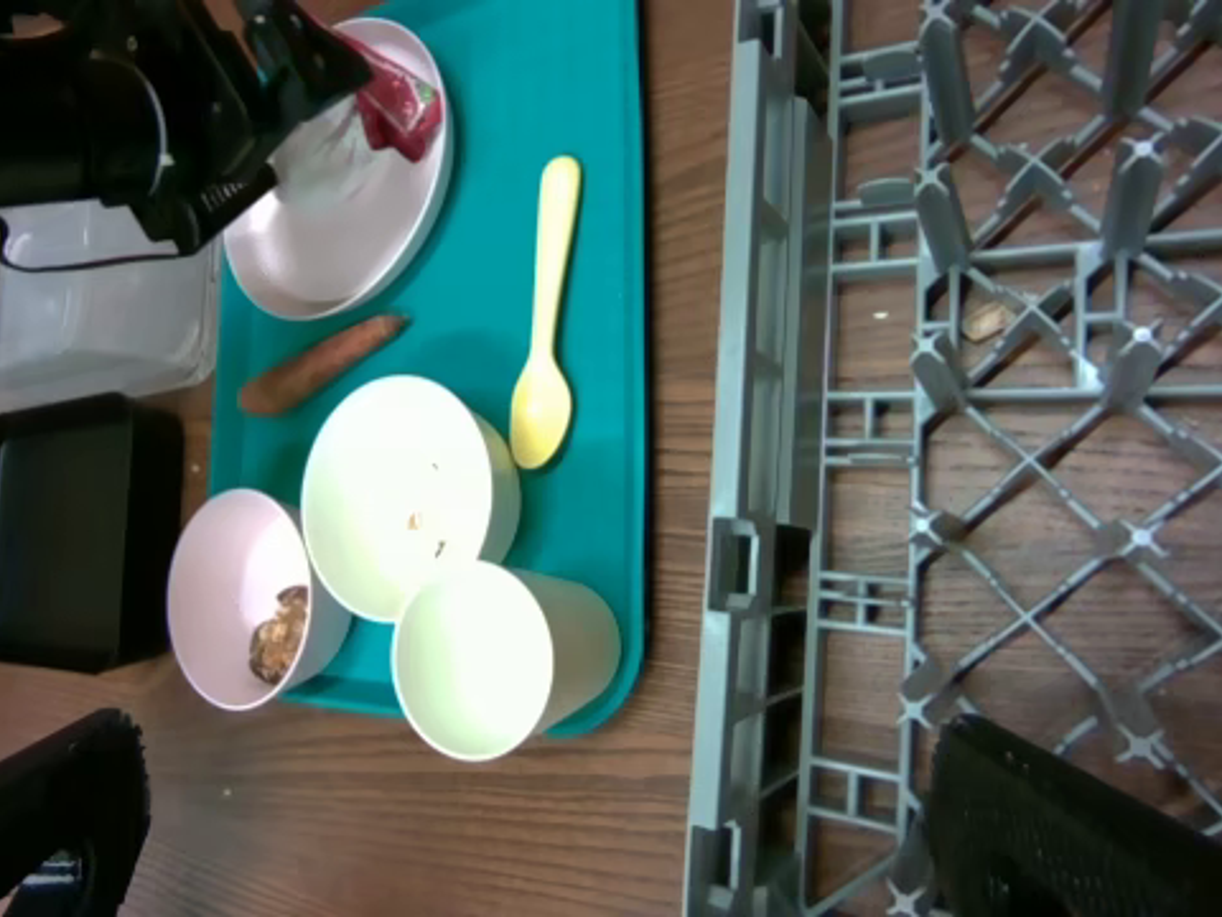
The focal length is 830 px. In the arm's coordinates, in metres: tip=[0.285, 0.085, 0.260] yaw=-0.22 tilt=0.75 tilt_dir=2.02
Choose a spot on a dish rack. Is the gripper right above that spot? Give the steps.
Dish rack: at (823, 620)
Going straight down, the gripper lands at: (876, 626)
Error right in the picture: about -0.019 m
Error up in the picture: about 0.002 m
Picture right, in the arm's axes = (cos(yaw), sin(yaw)) = (cos(-0.22), sin(-0.22)) = (0.976, -0.218)
Picture up, in the arm's axes = (-sin(yaw), cos(yaw)) = (0.218, 0.976)
Move = error right * picture right + error up * picture up = -0.019 * (0.976, -0.218) + 0.002 * (0.218, 0.976) = (-0.018, 0.006) m
Target = tip + move = (0.285, 0.085) + (-0.018, 0.006) = (0.267, 0.091) m
Distance to move = sqrt((-0.018)^2 + 0.006^2) = 0.019 m
Lined up (within 0.02 m)? 0.019 < 0.02, so yes
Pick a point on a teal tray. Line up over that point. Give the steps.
Teal tray: at (538, 59)
Going straight down, the gripper lands at: (876, 626)
Error right in the picture: about -0.158 m
Error up in the picture: about 0.293 m
Picture right, in the arm's axes = (cos(yaw), sin(yaw)) = (cos(-0.22), sin(-0.22)) = (0.976, -0.218)
Picture up, in the arm's axes = (-sin(yaw), cos(yaw)) = (0.218, 0.976)
Move = error right * picture right + error up * picture up = -0.158 * (0.976, -0.218) + 0.293 * (0.218, 0.976) = (-0.090, 0.320) m
Target = tip + move = (0.285, 0.085) + (-0.090, 0.320) = (0.195, 0.405) m
Distance to move = sqrt((-0.090)^2 + 0.320^2) = 0.332 m
Lined up before the move (within 0.02 m)? 0.332 >= 0.02, so no
